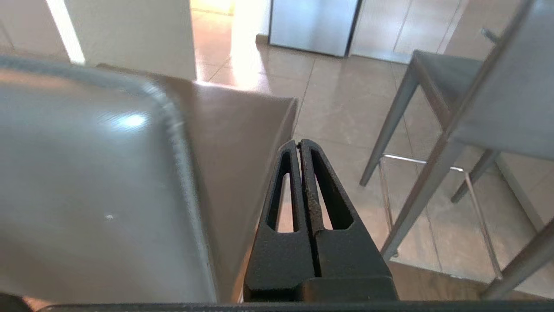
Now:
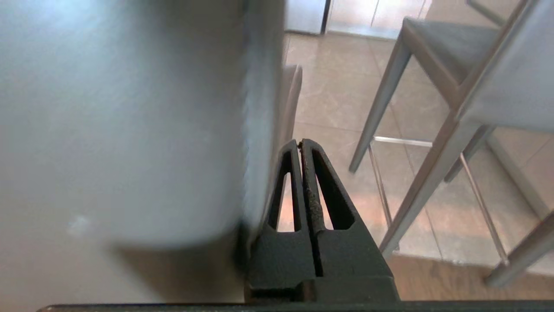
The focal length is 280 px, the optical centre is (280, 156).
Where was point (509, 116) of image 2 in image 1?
[489, 139]
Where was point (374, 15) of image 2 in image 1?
[397, 42]
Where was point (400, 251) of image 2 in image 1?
[400, 260]
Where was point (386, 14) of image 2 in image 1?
[409, 42]
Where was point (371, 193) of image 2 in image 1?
[378, 206]
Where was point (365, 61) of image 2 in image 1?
[384, 84]
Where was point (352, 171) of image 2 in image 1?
[362, 185]
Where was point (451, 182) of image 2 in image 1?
[457, 202]
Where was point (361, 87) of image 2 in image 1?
[378, 108]
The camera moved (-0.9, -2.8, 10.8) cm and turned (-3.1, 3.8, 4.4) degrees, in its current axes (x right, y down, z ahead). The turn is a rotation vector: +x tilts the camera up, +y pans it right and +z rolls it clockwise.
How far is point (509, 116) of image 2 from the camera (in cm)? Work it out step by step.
Match in image 1: (489, 139)
Lens distortion: small
Corrected for the turn = (489, 139) rotated by (3.1, -3.8, -4.4) degrees = (460, 110)
Disparity in x = 460 − 509 = -49 px
Pixels from centre = 460 − 280 = 180 px
Depth = (focal length × move right − pixels from centre × move ahead) / disparity = (280 × (-0.9) − 180 × 10.8) / (-49) = (-252 − 1944) / (-49) = -2196 / (-49) = 44.8 cm
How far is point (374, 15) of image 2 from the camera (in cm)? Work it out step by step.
Match in image 1: (397, 42)
Lens distortion: small
Corrected for the turn = (397, 42) rotated by (3.1, -3.8, -4.4) degrees = (369, 19)
Disparity in x = 369 − 374 = -5 px, too small to triangulate
Depth by eye ≈ 208.8 cm
